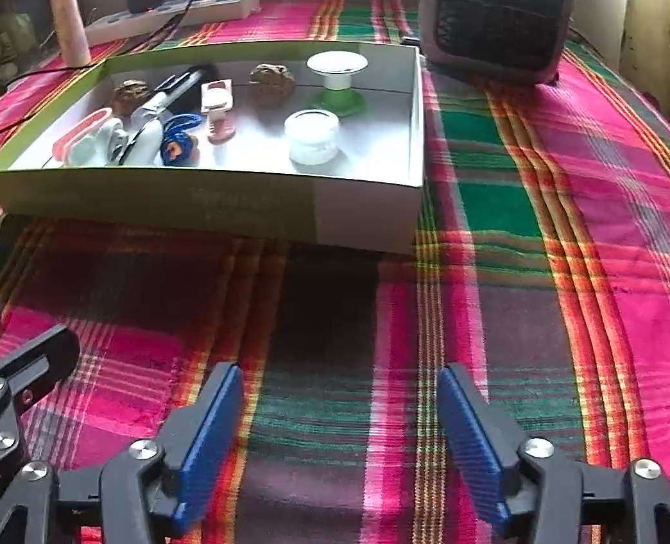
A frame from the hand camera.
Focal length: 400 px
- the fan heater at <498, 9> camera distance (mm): 220
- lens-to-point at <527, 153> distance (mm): 204
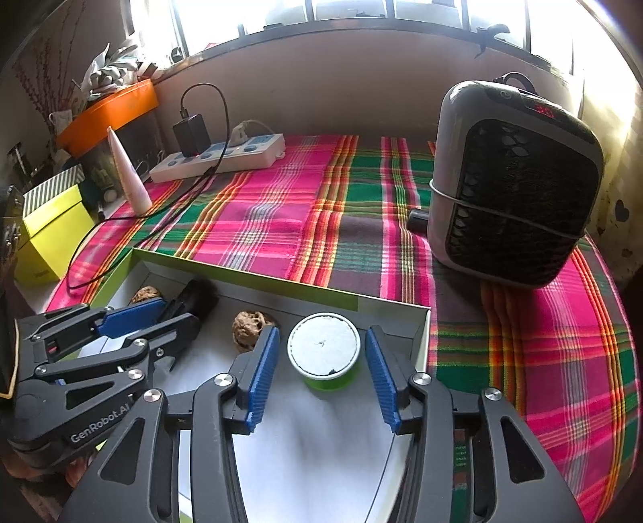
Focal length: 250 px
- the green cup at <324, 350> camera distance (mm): 107
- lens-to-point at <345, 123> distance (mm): 390
